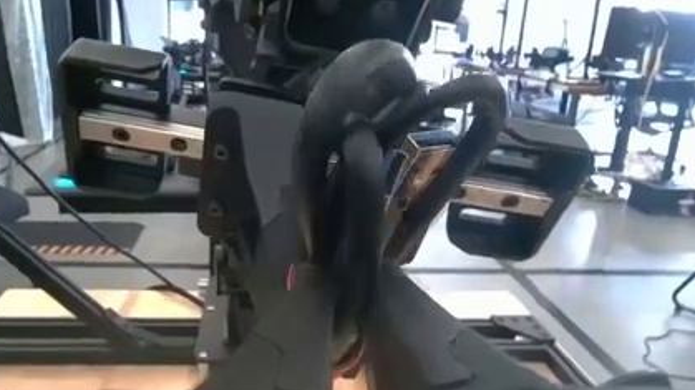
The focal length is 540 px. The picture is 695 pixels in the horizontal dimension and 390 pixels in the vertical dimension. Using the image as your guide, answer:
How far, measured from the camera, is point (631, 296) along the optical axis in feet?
9.086

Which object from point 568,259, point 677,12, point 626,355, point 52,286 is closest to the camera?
point 52,286

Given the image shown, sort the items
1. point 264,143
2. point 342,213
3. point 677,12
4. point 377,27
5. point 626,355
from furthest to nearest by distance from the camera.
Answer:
point 677,12, point 626,355, point 377,27, point 264,143, point 342,213

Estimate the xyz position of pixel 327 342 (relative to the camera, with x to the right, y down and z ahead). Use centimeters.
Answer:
(-0.3, 2.0, 7.2)

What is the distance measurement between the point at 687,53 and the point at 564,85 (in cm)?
83.0

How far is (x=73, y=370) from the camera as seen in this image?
0.576 m

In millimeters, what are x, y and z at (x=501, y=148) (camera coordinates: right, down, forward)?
(54, -17, 198)

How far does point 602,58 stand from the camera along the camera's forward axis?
424.5 cm

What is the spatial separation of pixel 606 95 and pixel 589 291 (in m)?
2.117

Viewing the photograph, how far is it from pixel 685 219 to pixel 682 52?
117.4 centimetres

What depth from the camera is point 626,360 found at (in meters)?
2.224

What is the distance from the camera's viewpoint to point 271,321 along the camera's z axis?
0.251ft

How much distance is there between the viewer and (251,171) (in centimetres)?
16.2

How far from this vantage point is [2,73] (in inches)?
156.74

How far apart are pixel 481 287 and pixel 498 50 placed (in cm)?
313.4

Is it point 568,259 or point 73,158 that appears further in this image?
point 568,259

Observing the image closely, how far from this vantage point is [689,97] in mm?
4100

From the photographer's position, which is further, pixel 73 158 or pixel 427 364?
pixel 73 158

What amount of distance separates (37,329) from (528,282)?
2568 millimetres

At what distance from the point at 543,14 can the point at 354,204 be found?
5585 mm

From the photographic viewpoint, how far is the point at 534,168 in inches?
7.88

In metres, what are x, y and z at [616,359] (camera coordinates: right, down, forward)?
(1.050, 0.647, 2.231)

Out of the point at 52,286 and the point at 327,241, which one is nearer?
the point at 327,241
